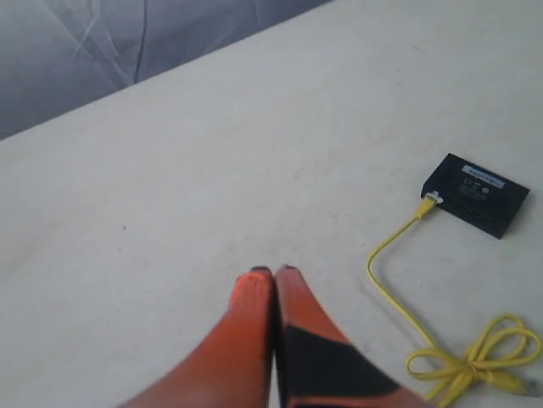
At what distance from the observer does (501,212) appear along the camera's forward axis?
394 millimetres

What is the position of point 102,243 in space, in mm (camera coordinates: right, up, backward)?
(-178, -62, -447)

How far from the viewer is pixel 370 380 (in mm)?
66

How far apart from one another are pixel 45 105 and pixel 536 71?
71.8 centimetres

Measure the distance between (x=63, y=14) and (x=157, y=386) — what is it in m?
0.665

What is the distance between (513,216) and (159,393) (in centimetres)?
41.3

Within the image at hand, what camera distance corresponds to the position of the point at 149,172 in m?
0.503

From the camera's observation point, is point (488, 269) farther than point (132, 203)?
No

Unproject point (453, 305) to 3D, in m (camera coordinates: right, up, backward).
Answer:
(0.160, -0.105, -0.367)

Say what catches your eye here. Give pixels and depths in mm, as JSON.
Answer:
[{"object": "black network box", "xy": [475, 195], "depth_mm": 405}]

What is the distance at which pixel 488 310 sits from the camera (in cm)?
36.1

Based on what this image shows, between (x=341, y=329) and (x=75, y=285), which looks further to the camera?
(x=75, y=285)

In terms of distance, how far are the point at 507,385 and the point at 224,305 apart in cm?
23.4

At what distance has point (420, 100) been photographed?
53.1 cm

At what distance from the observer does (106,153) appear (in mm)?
532

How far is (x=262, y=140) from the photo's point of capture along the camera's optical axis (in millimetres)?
517

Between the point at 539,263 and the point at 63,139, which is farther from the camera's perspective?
the point at 63,139

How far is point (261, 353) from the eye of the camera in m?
0.075
